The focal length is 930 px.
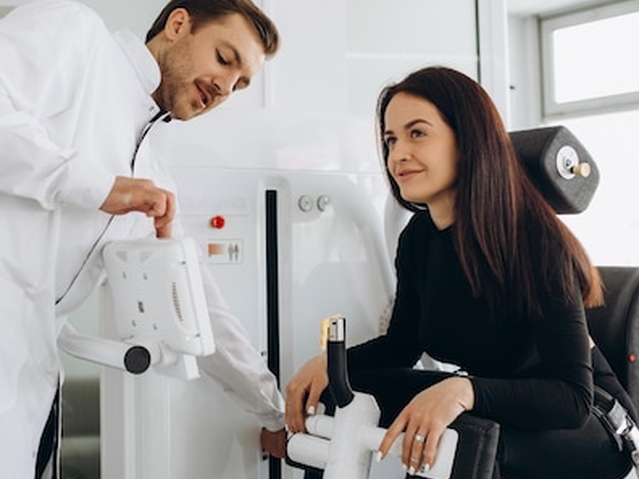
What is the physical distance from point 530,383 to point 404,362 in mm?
443

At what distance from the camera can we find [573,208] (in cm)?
185

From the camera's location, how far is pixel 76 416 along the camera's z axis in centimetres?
327

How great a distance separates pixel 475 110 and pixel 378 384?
550 millimetres

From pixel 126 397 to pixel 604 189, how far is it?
19.1ft

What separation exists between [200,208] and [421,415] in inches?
30.8

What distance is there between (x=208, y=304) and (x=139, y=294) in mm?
355

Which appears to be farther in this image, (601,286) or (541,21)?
(541,21)

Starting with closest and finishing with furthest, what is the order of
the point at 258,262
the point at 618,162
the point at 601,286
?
the point at 601,286 < the point at 258,262 < the point at 618,162

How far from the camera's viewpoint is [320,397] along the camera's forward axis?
5.88ft

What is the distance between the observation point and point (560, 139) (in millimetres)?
1822

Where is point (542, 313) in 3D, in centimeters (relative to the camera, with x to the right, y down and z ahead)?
(38, 13, 159)

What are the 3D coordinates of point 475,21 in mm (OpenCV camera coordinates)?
(409, -572, 2416)

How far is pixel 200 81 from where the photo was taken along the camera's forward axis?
1.79 meters

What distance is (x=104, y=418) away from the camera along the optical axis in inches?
81.4

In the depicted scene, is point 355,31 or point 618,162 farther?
point 618,162

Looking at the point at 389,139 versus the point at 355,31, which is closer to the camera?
the point at 389,139

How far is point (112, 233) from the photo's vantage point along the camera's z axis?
172 cm

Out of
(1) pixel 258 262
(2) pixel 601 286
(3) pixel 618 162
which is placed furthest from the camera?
(3) pixel 618 162

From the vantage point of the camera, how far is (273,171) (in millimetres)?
2068

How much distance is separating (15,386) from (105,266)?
26 centimetres

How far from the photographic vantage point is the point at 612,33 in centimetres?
699

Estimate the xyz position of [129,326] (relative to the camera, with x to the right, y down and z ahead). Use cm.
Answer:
(-33, 15, 161)
